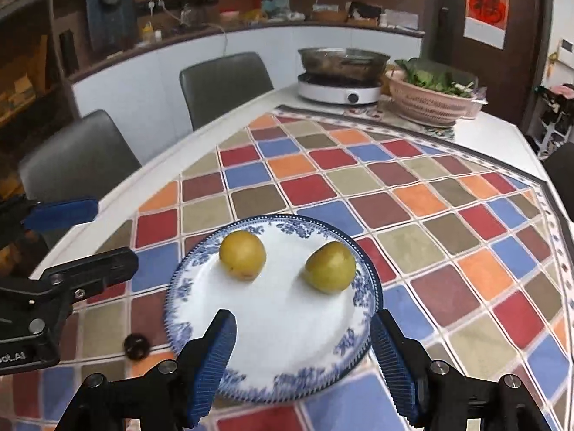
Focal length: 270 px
Operator: If you rotated this photo by 180 degrees, would the greener pear near column 328, row 267 be the lower of the two, compared with the dark fruit near column 137, row 345?
Robot: yes
Operator: If you subtract the horizontal image position of the dark fruit near column 137, row 345 from that of the greener pear near column 328, row 267, measured from the left edge, is the result positive?
Robot: yes
Operator: In a horizontally flipped copy of this photo, is the greener pear near column 328, row 267 to the right or left of the dark fruit near column 137, row 345?
Robot: left
Operator: If a horizontal line sweeps up the photo from its bottom edge, which would it touch first, the dark fruit near column 137, row 345 or the greener pear near column 328, row 267?
Robot: the dark fruit
